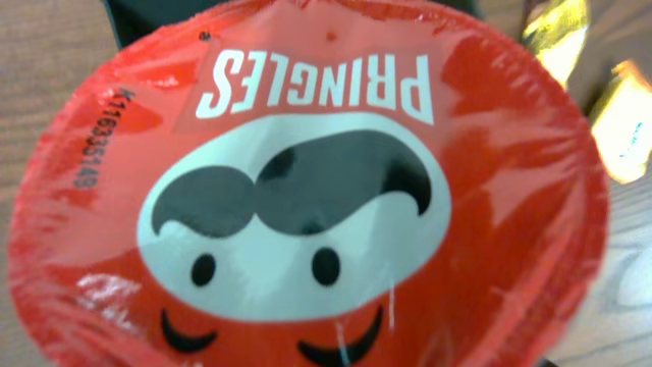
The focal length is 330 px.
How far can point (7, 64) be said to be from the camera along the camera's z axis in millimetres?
230

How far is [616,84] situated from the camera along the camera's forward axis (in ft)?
0.85

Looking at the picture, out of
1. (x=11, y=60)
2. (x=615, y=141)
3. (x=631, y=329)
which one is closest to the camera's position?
(x=11, y=60)

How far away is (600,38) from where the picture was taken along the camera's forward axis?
0.928ft

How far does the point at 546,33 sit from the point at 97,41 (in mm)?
332

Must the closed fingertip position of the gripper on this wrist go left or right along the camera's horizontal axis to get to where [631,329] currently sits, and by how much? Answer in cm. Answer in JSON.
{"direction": "right", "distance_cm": 25.5}

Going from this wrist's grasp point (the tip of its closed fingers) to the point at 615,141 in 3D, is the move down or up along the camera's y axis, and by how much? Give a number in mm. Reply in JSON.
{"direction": "up", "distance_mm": 67}

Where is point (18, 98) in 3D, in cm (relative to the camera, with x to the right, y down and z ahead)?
(-21.8, -6.0, 23.0)

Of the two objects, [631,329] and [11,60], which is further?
[631,329]

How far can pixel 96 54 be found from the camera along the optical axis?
23.7cm

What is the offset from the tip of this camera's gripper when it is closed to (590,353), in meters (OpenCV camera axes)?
(0.217, 0.106, 0.176)

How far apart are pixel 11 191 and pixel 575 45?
423 mm

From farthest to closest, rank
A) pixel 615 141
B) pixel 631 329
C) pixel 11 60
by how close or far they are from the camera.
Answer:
pixel 631 329 > pixel 615 141 > pixel 11 60

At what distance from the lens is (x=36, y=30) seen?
0.23 metres

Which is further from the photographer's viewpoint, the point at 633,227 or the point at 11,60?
the point at 633,227

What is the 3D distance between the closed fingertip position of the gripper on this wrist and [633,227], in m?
0.32

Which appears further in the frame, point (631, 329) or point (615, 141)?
point (631, 329)

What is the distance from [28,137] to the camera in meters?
0.23

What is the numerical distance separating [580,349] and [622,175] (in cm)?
14.8

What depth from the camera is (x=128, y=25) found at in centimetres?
23.7

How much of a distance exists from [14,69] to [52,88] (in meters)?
0.03

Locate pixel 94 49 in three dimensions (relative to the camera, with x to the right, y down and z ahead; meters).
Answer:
(-0.170, -0.097, 0.237)

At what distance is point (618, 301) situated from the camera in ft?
0.90

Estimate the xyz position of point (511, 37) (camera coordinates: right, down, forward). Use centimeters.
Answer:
(15.2, -12.2, 27.3)

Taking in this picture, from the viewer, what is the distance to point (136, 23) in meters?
0.24

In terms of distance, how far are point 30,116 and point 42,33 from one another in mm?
60

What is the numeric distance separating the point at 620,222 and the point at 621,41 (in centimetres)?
15.7
